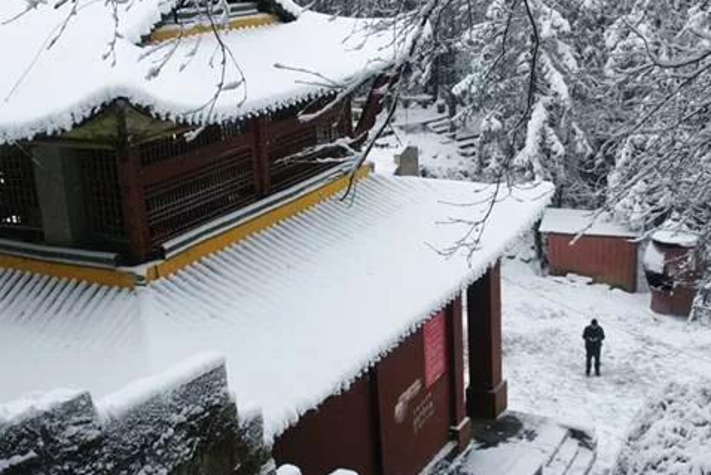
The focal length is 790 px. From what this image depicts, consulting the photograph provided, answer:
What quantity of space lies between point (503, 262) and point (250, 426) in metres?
19.7

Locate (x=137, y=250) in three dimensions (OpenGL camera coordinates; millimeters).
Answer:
(-1915, -114, -7142)

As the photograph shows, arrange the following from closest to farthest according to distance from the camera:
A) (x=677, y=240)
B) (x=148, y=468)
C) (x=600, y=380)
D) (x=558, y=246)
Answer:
(x=148, y=468) < (x=600, y=380) < (x=677, y=240) < (x=558, y=246)

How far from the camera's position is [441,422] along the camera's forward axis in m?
10.3

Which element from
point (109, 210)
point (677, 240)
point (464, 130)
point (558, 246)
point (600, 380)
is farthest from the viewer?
point (464, 130)

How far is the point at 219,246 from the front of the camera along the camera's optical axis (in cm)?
803

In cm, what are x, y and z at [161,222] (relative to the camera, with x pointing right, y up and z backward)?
(-180, 14, -750)

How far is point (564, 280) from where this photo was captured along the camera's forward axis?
2155 cm

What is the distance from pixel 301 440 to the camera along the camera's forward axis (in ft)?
25.5

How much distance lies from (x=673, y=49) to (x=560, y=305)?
49.9ft

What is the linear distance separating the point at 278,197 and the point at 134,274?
221 centimetres

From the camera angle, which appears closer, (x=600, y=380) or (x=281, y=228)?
(x=281, y=228)

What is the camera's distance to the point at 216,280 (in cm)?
755

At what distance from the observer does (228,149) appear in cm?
829

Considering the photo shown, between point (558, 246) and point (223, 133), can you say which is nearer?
point (223, 133)

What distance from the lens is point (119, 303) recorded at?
700 centimetres

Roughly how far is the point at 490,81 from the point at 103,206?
463 centimetres

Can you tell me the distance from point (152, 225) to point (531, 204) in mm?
5255

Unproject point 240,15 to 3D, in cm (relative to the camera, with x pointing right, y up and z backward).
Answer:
(-137, 265, -951)

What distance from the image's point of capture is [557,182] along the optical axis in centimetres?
2180

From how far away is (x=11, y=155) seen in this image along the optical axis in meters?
7.72

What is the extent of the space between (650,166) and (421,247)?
4.95m
